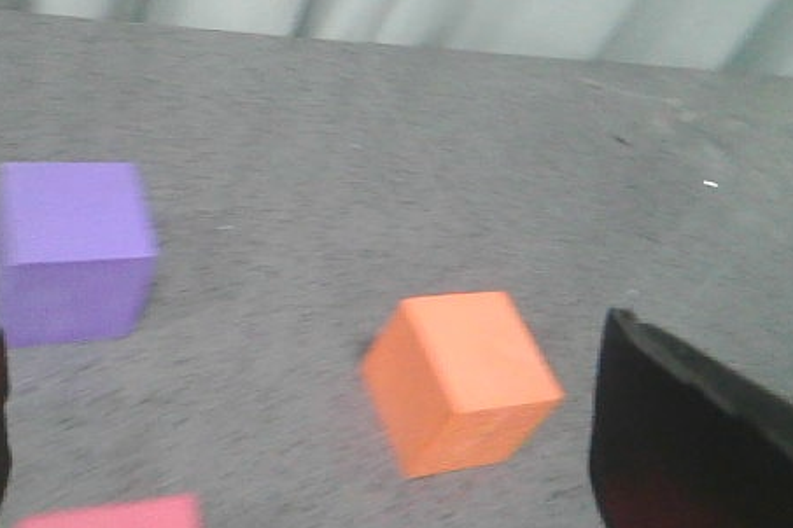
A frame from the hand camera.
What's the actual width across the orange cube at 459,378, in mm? 84
